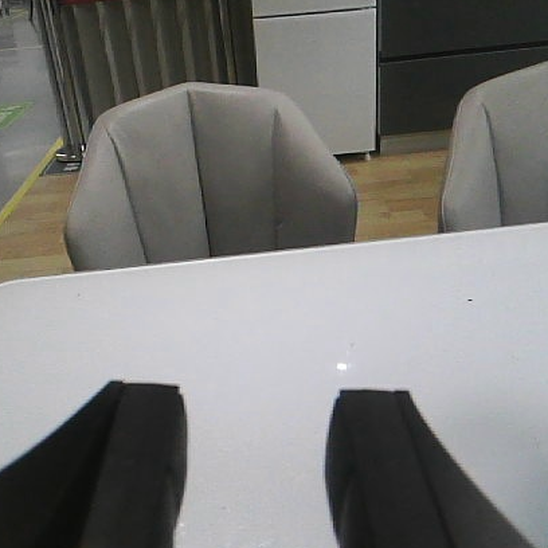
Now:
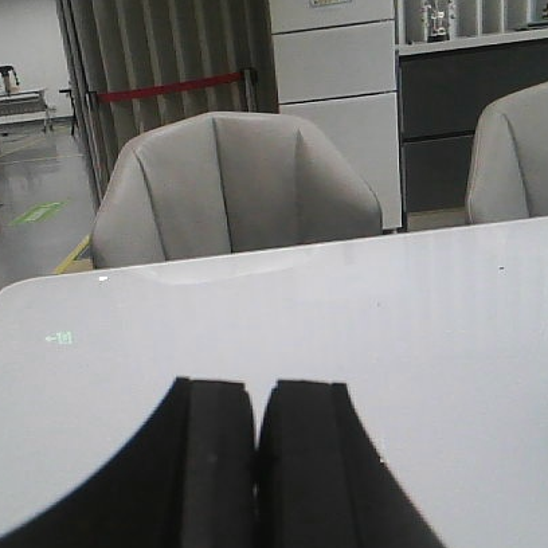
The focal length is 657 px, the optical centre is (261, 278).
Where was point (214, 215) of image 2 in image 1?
[189, 194]
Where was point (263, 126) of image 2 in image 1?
[240, 102]
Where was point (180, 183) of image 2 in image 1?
[155, 162]
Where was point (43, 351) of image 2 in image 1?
[29, 388]
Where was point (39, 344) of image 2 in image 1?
[24, 378]
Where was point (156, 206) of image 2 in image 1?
[131, 186]
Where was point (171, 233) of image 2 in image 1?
[146, 215]
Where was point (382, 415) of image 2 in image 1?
hidden
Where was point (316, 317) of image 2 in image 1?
[292, 358]
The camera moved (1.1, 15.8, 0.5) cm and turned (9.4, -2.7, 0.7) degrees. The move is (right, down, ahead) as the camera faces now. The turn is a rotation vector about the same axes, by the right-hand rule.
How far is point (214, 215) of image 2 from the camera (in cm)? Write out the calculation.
Match in image 1: (189, 194)
Lens distortion: small
Corrected for the turn = (189, 194) rotated by (-9.4, 2.7, -0.7) degrees = (220, 303)
Disparity in y = 303 - 215 = 88 px
Pixels from centre = 303 - 278 = 25 px
Depth = (focal length * move down - pixels from centre * move ahead) / disparity = (657 * 15.8 - 25 * 0.5) / 88 = (10380.6 - 12.5) / 88 = 10368.1 / 88 = 117.8 cm
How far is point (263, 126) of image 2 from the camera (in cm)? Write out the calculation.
Match in image 1: (240, 102)
Lens distortion: small
Corrected for the turn = (240, 102) rotated by (-9.4, 2.7, -0.7) degrees = (270, 214)
Disparity in y = 214 - 126 = 88 px
Pixels from centre = 214 - 278 = -64 px
Depth = (focal length * move down - pixels from centre * move ahead) / disparity = (657 * 15.8 - (-64) * 0.5) / 88 = (10380.6 - (-32)) / 88 = 10412.6 / 88 = 118.3 cm
